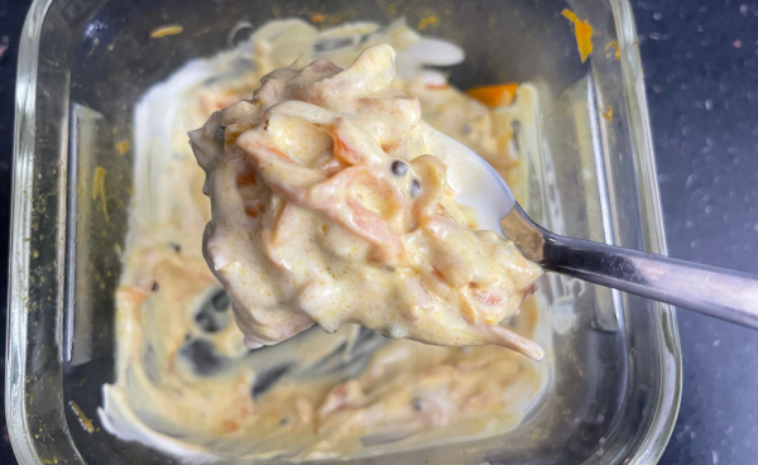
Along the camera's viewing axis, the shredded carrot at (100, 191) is 18.1 cm out.
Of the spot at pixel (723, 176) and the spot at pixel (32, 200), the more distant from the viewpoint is the spot at pixel (723, 176).
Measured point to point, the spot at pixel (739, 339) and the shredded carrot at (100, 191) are 17.3 cm apart.
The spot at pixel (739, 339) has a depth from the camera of 19.3 cm.
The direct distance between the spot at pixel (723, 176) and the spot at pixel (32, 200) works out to 17.9 cm.
